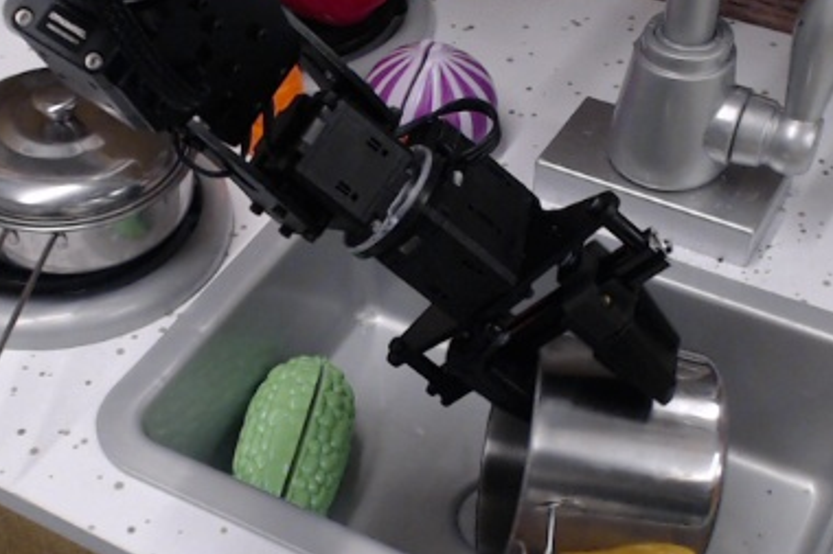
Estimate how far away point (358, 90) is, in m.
0.40
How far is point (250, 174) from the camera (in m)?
0.38
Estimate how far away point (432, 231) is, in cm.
40.0
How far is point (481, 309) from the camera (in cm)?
41.9
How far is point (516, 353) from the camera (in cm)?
43.9
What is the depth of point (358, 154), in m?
0.39
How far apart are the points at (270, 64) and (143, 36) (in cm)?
6.1
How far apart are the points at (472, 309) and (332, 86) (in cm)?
8.2
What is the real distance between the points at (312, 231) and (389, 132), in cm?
3.7
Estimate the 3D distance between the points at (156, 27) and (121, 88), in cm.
1.7
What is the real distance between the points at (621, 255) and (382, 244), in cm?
7.4
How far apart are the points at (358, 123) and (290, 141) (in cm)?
2.2
